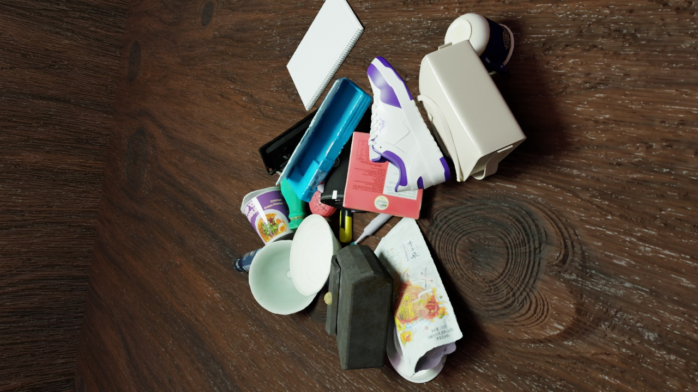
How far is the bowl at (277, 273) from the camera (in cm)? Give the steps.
Edge pixels: (264, 246), (294, 313)
Actual size ≈ 17.4 cm
Apparent size = √((294 - 264)² + (313 - 246)²) = 73 px
Focal length ≈ 500 px
Distance from the camera = focal length × actual size / apparent size = 500 × 17.4 / 73 = 119.2 cm
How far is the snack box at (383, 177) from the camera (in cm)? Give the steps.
Edge pixels: (369, 133), (357, 209)
Actual size ≈ 14.2 cm
Apparent size = √((369 - 357)² + (209 - 133)²) = 77 px
Distance from the camera = focal length × actual size / apparent size = 500 × 14.2 / 77 = 92.2 cm
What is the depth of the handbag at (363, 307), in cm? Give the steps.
Edge pixels: (364, 245), (354, 369)
Actual size ≈ 23.9 cm
Apparent size = √((364 - 354)² + (369 - 245)²) = 124 px
Distance from the camera = focal length × actual size / apparent size = 500 × 23.9 / 124 = 96.4 cm
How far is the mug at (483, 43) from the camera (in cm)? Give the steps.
Edge pixels: (453, 21), (510, 58)
Actual size ≈ 10.9 cm
Apparent size = √((510 - 453)² + (58 - 21)²) = 68 px
Distance from the camera = focal length × actual size / apparent size = 500 × 10.9 / 68 = 80.1 cm
